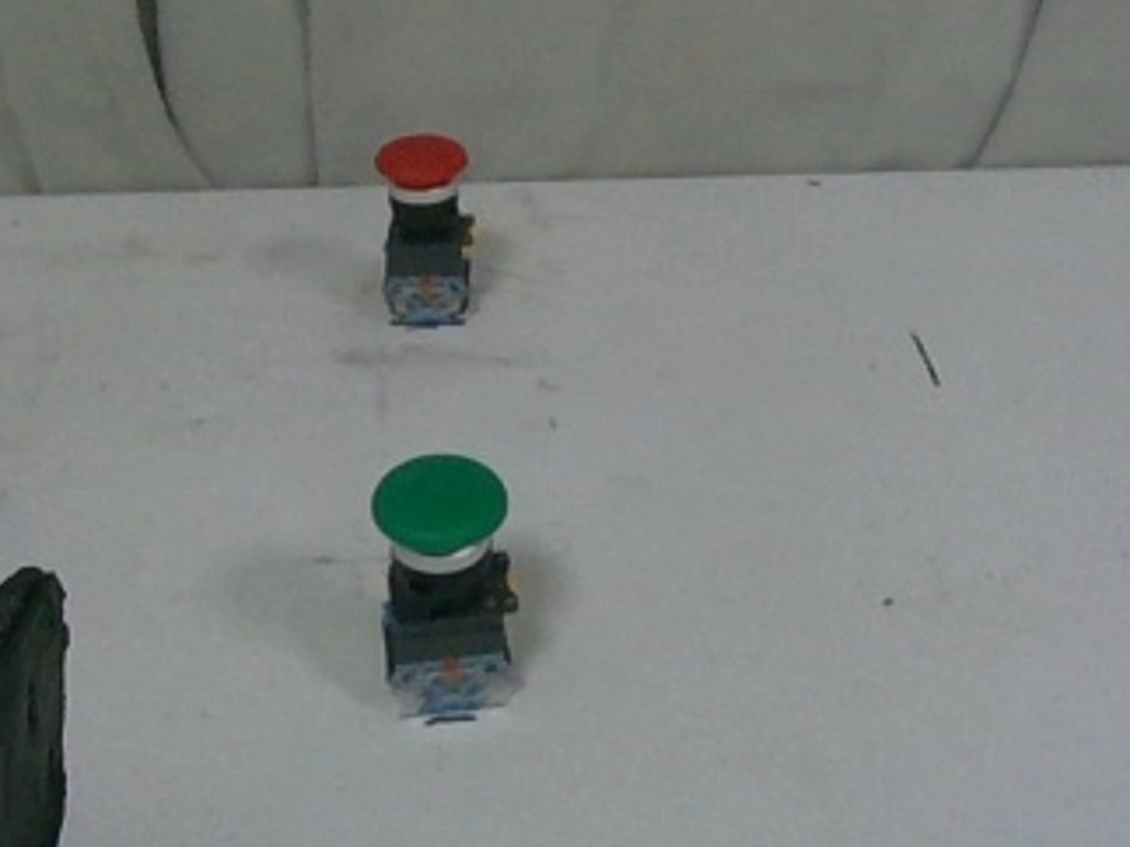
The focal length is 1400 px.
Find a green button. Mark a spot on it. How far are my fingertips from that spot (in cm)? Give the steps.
Where the fingertips would meet: pixel (576, 575), depth: about 10.0 cm
Green button: pixel (439, 505), depth: about 39.4 cm
Forward = object depth - fingertip depth = 39.4 - 10.0 = 29.4 cm
Right of the fingertips: about -1.6 cm
Down from the fingertips: about 4.6 cm
Total distance = sqrt(forward^2 + right^2 + down^2) = sqrt(29.4^2 + (-1.6)^2 + 4.6^2) = 29.8 cm
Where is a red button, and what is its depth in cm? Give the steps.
Pixel: (421, 159)
Edges: (376, 162), (467, 162)
Size in the image = 467 - 376 = 91 px
True size: about 3.7 cm
Distance = focal length * true size / size in the image = 1400 * 3.7 / 91 = 56.9 cm
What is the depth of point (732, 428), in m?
0.535
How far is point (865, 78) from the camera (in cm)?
66.9
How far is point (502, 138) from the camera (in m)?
0.689
